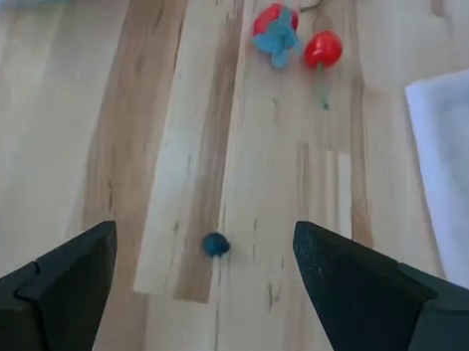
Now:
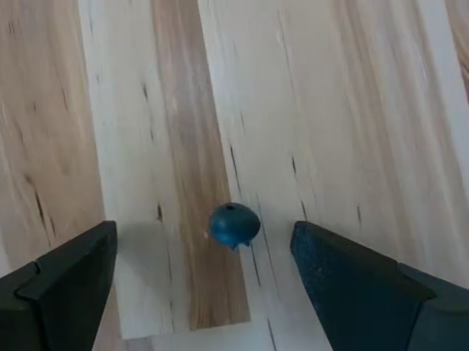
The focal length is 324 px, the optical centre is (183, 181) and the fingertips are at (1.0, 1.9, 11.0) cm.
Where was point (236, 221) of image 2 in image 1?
[218, 241]
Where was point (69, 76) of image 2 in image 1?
[152, 136]
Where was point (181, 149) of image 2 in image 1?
[199, 197]
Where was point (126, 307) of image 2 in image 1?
[141, 272]
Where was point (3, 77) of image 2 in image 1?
[116, 124]
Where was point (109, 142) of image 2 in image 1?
[161, 179]
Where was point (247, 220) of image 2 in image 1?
[223, 243]
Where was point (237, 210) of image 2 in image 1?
[220, 236]
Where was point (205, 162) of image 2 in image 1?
[209, 207]
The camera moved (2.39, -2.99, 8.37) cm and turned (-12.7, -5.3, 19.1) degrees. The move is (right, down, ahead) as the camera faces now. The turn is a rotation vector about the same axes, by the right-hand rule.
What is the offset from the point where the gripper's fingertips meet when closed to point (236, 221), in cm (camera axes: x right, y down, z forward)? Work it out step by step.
In image 1: (218, 241)
Lens distortion: small
With the camera's turn undone = (218, 241) rotated by (12.7, 5.3, -19.1) degrees = (254, 150)
Disparity in y = 150 − 221 = -71 px
Pixels from centre = 150 − 181 = -31 px
Depth = (focal length × move down − pixels from centre × move ahead) ÷ disparity = (324 × (-2.99) − (-31) × 8.37) ÷ (-71) = (-968.76 − (-259.47)) ÷ (-71) = -709.29 ÷ (-71) = 10.0 cm
Right of the camera = (x − centre x) × depth ÷ focal length = (236 − 183) × 10.0 ÷ 324 = 1.6 cm
Down from the camera = (y − centre y) × depth ÷ focal length = (221 − 181) × 10.0 ÷ 324 = 1.2 cm
Offset = (right, down, depth) − fingertips = (1.6, 1.2, 10.0) − (1.0, 1.9, 11.0) = (0.6, -0.7, -1.0) cm
Between the fingers? yes
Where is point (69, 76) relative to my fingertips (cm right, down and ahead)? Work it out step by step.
In image 1: (152, 136)
Lens distortion: small
With the camera's turn undone = (152, 136) rotated by (12.7, 5.3, -19.1) degrees = (155, 70)
Disparity in x = 155 − 69 = 86 px
Pixels from centre = 155 − 183 = -28 px
Depth = (focal length × move right − pixels from centre × move ahead) ÷ disparity = (324 × 2.39 − (-28) × 8.37) ÷ 86 = (774.36 − (-234.36)) ÷ 86 = 1008.72 ÷ 86 = 11.7 cm
Right of the camera = (x − centre x) × depth ÷ focal length = (69 − 183) × 11.7 ÷ 324 = -4.1 cm
Down from the camera = (y − centre y) × depth ÷ focal length = (76 − 181) × 11.7 ÷ 324 = -3.8 cm
Offset = (right, down, depth) − fingertips = (-4.1, -3.8, 11.7) − (1.0, 1.9, 11.0) = (-5.1, -5.7, 0.7) cm
Between the fingers? no
